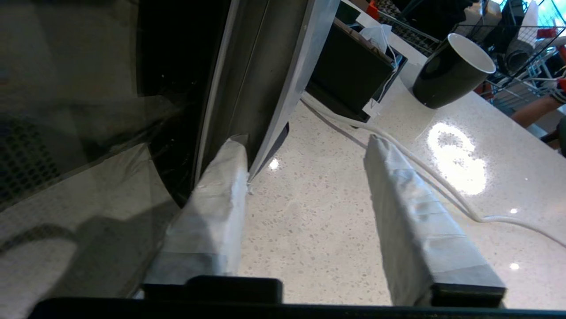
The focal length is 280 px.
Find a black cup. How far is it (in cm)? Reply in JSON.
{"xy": [458, 67], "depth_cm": 43.9}
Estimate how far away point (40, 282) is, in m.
0.17
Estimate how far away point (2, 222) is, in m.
0.17
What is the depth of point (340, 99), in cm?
38.7
